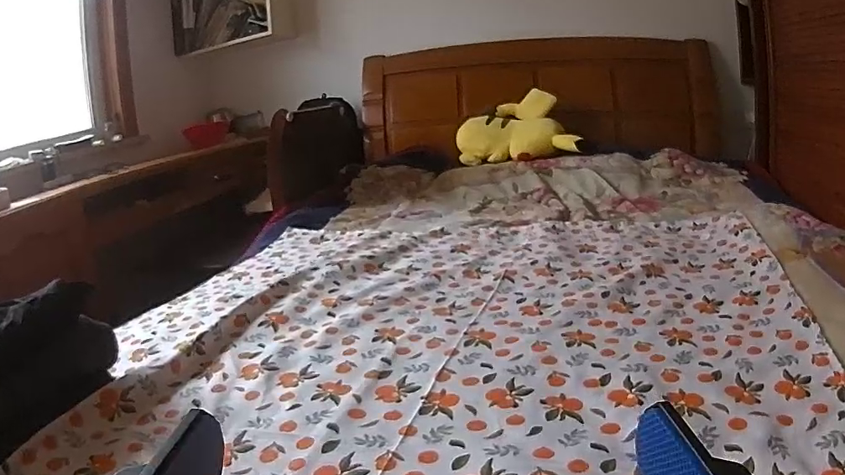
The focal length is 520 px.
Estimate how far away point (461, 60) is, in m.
2.055
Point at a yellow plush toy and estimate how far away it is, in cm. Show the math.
Position in the image: (522, 132)
Edges: (457, 137), (555, 120)
Size in the image = √((555 − 457)² + (137 − 120)²) = 99 px
Physical size ≈ 37.9 cm
Distance = focal length × physical size / size in the image = 520 × 37.9 / 99 = 199.1 cm
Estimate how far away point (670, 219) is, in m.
1.180
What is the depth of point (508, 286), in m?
0.909
